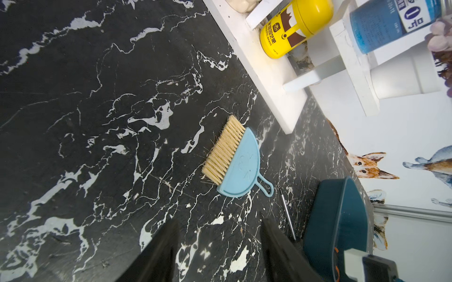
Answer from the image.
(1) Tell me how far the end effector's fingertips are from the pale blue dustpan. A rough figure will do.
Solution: 17 cm
